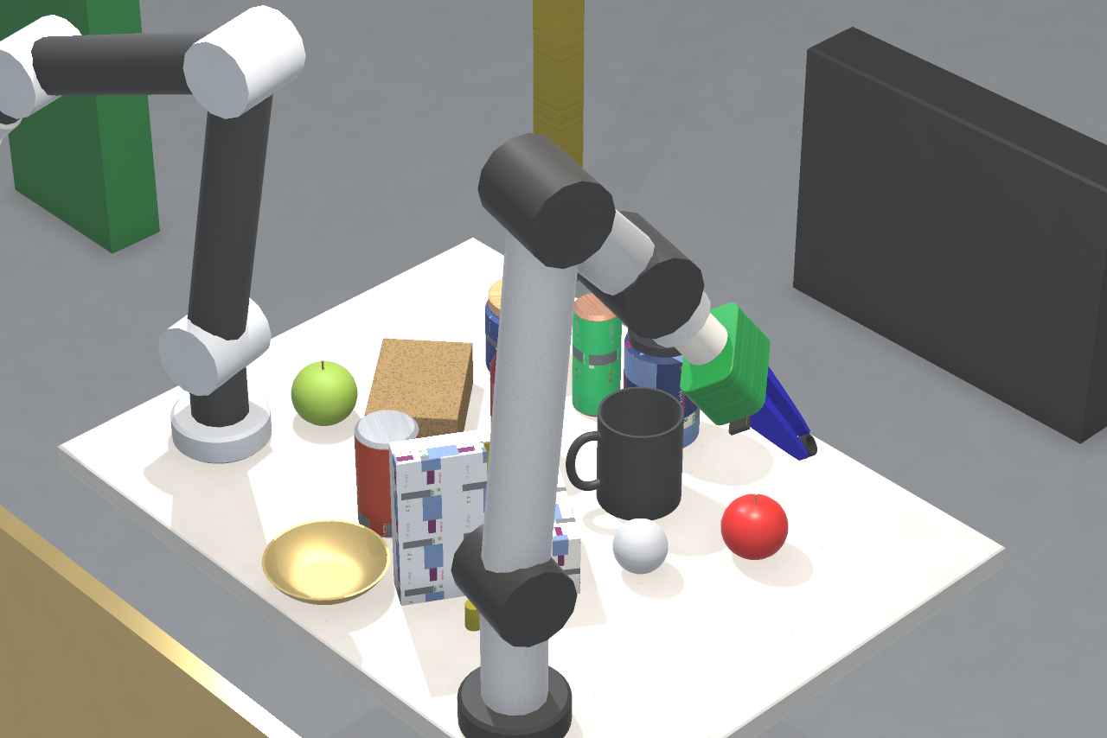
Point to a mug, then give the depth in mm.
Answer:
(635, 454), 2986 mm

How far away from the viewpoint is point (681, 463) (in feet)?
9.948

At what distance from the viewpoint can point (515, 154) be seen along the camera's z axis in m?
2.456

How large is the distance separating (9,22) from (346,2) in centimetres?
89.2

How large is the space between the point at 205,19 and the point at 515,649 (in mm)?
2726

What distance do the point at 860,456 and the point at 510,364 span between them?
169.3cm

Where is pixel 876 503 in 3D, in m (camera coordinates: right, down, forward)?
(0.340, 0.142, 3.063)

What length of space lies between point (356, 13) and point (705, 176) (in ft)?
2.694

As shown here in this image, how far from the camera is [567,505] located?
2940mm

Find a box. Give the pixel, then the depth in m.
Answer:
(434,510), 2.863 m

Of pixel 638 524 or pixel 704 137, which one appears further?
pixel 704 137

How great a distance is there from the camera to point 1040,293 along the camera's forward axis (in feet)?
13.457

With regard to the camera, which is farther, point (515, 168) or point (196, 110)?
point (196, 110)

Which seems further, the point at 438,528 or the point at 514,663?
the point at 438,528

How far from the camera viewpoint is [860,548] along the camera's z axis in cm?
300.1

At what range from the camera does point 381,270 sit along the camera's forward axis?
14.890 ft

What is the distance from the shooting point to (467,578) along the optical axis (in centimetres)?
267.6

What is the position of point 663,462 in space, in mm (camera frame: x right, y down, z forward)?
(114, 97, 3000)

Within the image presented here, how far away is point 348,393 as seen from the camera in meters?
3.142
